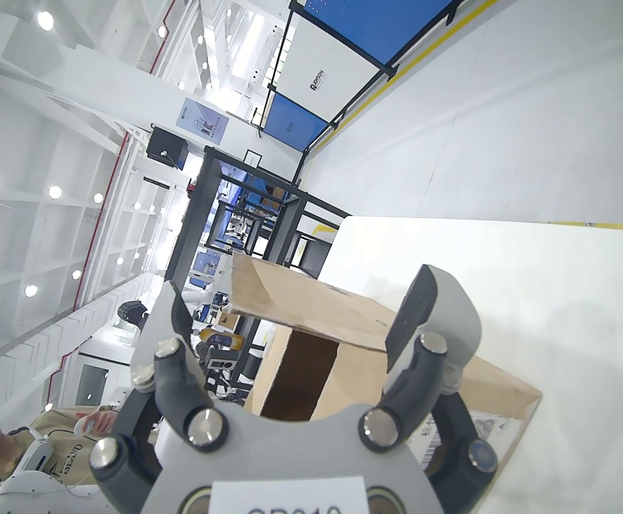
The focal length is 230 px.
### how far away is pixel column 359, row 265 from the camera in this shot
0.56 m

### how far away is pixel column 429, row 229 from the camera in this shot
0.39 m

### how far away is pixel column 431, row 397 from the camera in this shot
0.06 m

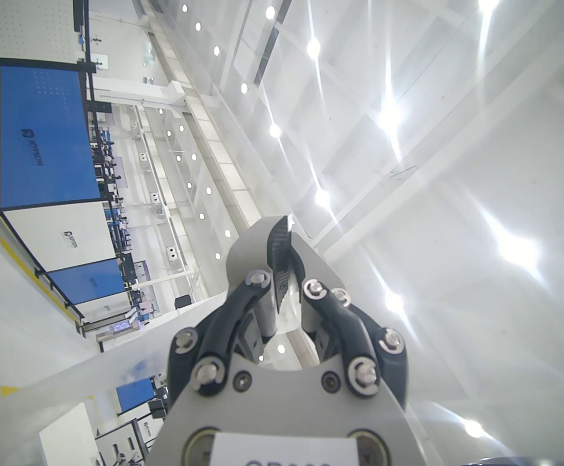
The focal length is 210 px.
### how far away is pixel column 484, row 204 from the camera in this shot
3.85 m

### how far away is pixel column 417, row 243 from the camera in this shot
4.72 m

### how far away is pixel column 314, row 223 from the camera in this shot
6.46 m

